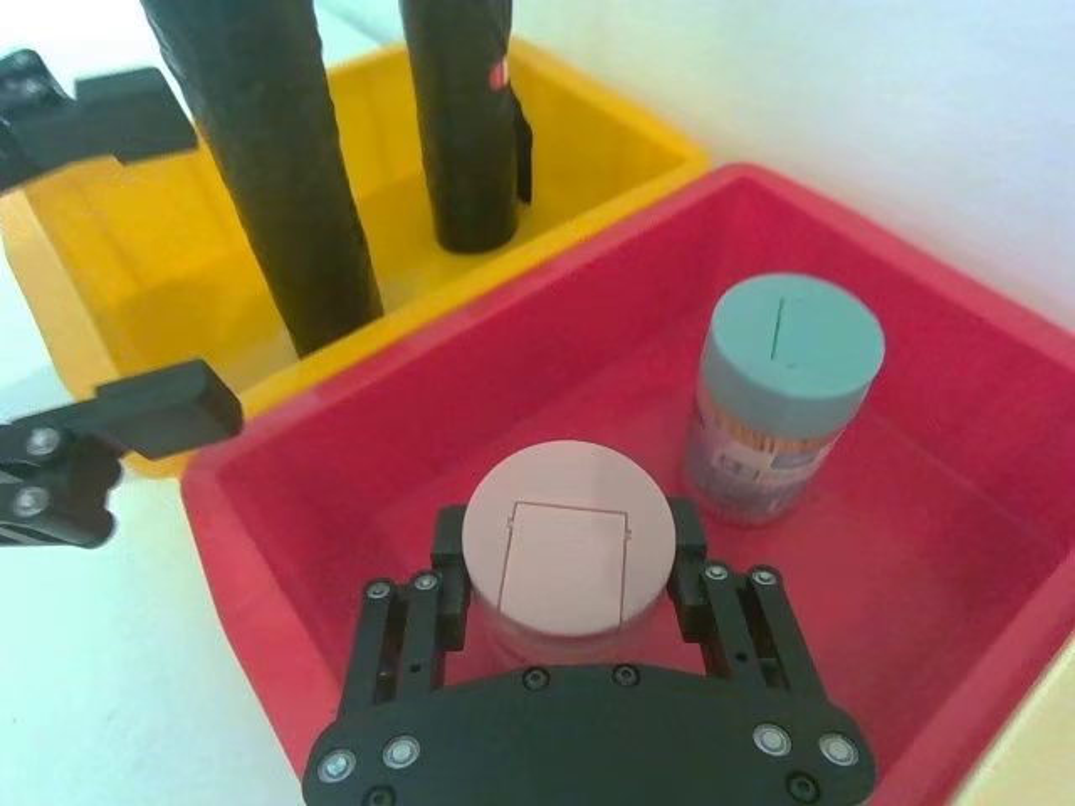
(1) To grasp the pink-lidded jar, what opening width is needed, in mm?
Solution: about 49 millimetres
